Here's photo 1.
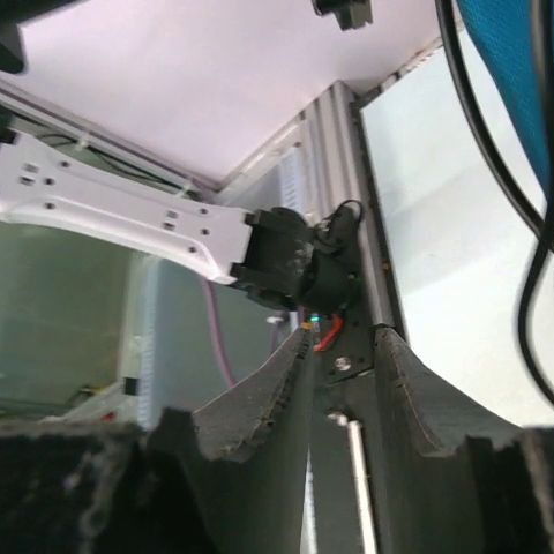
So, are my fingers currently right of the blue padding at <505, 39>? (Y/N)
N
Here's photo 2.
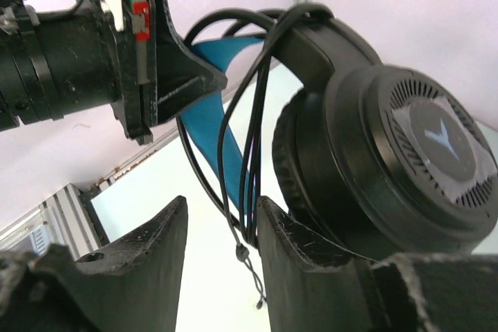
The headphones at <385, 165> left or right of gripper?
right
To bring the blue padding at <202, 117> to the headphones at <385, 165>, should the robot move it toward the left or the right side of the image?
right
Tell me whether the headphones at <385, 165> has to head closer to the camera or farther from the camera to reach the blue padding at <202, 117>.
farther
